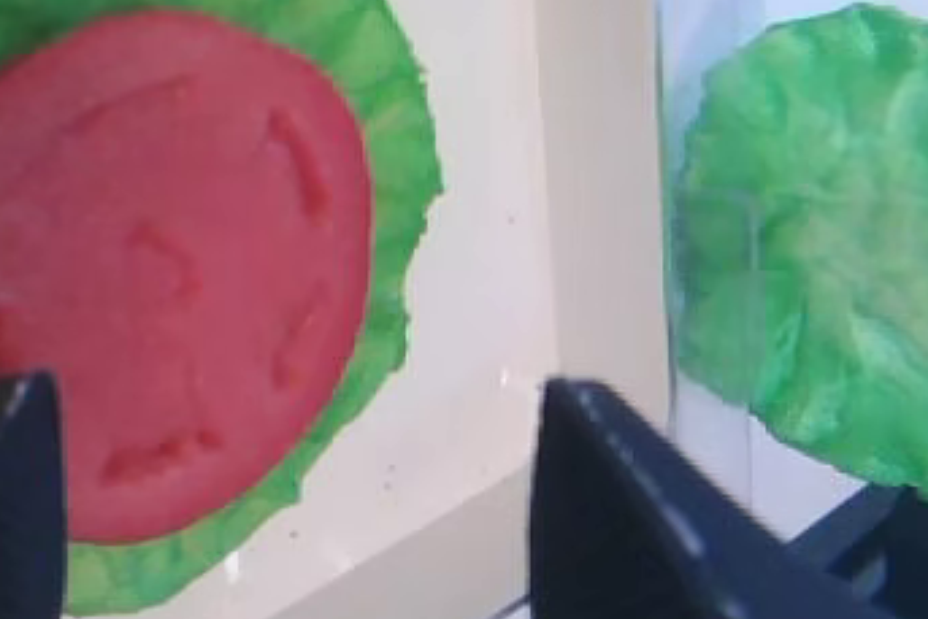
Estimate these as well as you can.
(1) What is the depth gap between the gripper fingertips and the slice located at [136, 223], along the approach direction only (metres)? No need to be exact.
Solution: ~0.07 m
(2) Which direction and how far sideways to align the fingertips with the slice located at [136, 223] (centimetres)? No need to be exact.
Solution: 2 cm to the left
